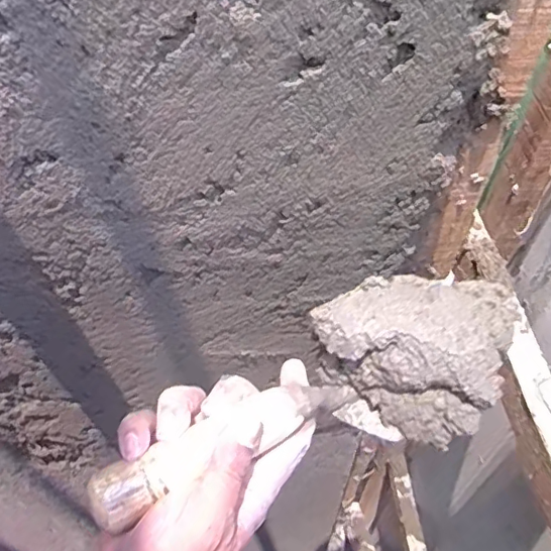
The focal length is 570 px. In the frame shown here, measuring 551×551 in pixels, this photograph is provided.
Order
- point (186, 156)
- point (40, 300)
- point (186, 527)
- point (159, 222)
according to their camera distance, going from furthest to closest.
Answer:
1. point (40, 300)
2. point (159, 222)
3. point (186, 156)
4. point (186, 527)

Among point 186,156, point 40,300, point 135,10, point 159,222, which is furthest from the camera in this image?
point 40,300

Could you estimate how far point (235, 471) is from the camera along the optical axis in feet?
0.953

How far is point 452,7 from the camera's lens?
1.390 ft

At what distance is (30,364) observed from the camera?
0.746 meters

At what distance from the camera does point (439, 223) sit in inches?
26.86

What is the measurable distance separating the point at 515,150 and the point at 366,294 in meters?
0.414

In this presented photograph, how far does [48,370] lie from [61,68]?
46.4cm

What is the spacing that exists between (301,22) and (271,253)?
0.853 feet

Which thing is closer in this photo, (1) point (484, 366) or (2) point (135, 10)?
(1) point (484, 366)

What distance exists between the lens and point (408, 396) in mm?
345

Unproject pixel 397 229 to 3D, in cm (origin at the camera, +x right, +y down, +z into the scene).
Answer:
(13.2, -5.0, 61.5)

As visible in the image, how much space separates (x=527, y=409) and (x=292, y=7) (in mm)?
456

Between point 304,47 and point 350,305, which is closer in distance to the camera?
point 350,305

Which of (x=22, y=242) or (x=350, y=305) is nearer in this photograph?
(x=350, y=305)

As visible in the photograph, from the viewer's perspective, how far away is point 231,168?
521 millimetres

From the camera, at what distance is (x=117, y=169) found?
0.511 metres

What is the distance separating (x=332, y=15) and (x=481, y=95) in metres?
0.194

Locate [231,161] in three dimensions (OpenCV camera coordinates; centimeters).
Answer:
(-4.0, -10.3, 51.7)

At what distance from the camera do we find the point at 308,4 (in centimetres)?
41.1

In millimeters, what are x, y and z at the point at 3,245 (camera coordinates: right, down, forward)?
(-273, -30, 570)

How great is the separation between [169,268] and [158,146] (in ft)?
0.546

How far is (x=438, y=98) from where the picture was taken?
487 mm
